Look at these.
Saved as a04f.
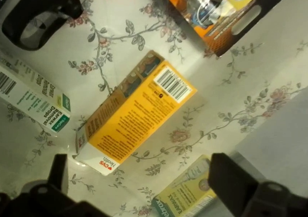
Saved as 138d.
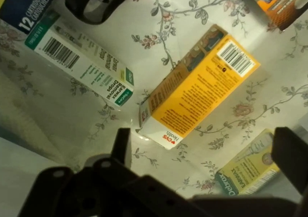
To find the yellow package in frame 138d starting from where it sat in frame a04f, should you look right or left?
right
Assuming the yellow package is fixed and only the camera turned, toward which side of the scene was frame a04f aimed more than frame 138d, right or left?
right
